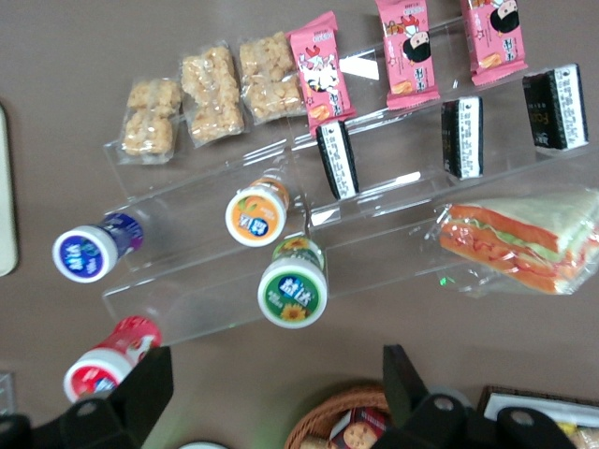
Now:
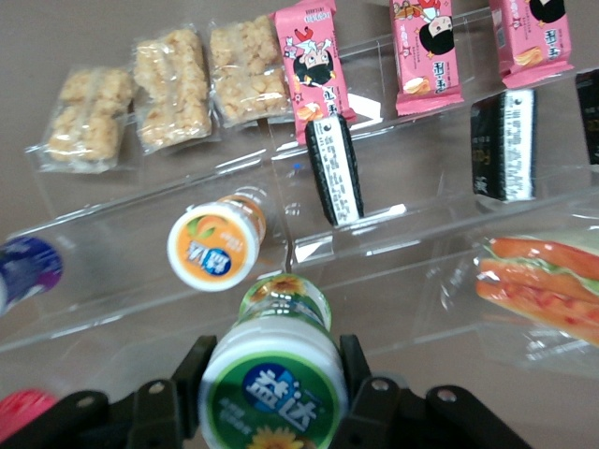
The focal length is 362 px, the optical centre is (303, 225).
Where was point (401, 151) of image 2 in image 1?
[394, 135]
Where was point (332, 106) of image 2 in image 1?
[336, 106]
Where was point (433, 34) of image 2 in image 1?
[414, 46]
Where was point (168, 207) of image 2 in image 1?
[211, 186]
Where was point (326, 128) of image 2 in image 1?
[330, 131]
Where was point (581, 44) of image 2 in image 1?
[543, 40]
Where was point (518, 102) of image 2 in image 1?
[468, 107]
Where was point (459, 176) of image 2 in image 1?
[441, 154]
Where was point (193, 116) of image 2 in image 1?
[230, 117]
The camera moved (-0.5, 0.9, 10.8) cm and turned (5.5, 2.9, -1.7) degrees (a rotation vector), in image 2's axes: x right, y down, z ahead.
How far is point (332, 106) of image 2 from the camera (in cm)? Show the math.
Same point in image 1: (336, 106)
Lens distortion: small
Corrected for the turn = (336, 106) rotated by (-5.5, -2.9, 1.7) degrees = (320, 145)
Disparity in y = 145 − 106 = 39 px
Pixels from centre = 145 − 225 = -80 px
Depth = (focal length × move down − pixels from centre × move ahead) ÷ disparity = (362 × 0.9 − (-80) × 10.8) ÷ 39 = (325.8 − (-864)) ÷ 39 = 1189.8 ÷ 39 = 30.5 cm
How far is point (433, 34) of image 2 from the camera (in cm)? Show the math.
Same point in image 1: (414, 46)
Lens distortion: small
Corrected for the turn = (414, 46) rotated by (-5.5, -2.9, 1.7) degrees = (395, 92)
Disparity in y = 92 − 34 = 58 px
Pixels from centre = 92 − 225 = -133 px
Depth = (focal length × move down − pixels from centre × move ahead) ÷ disparity = (362 × 0.9 − (-133) × 10.8) ÷ 58 = (325.8 − (-1436.4)) ÷ 58 = 1762.2 ÷ 58 = 30.4 cm
